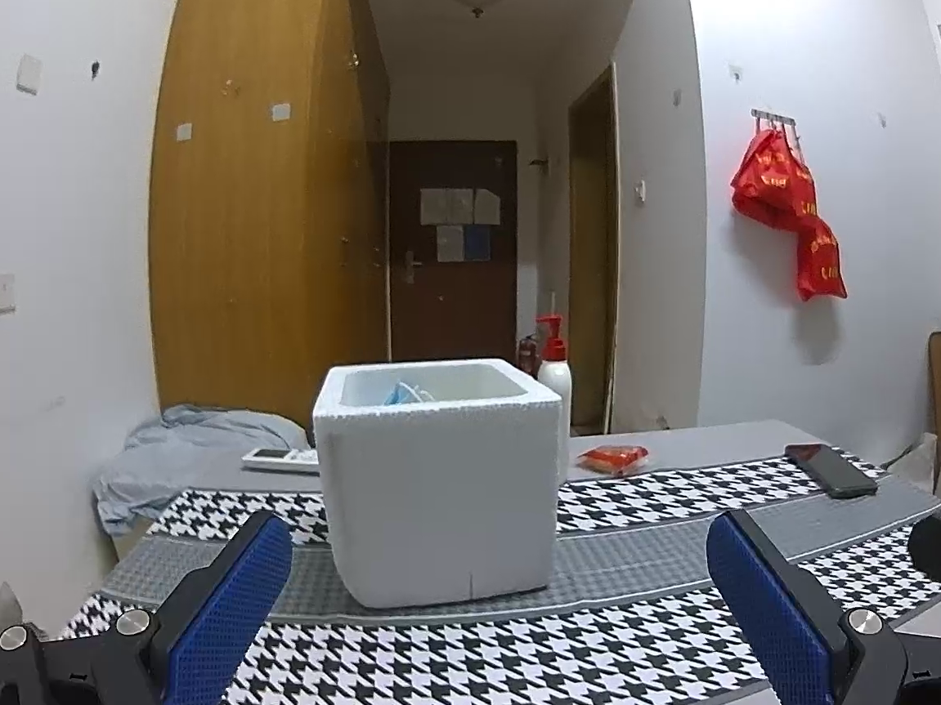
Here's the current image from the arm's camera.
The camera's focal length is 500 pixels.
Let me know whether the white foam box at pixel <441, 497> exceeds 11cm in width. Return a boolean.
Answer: True
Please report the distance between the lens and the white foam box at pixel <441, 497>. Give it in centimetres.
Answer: 34.7cm
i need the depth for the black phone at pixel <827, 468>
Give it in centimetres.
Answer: 55.9cm
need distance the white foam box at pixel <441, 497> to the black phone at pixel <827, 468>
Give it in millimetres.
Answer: 527mm
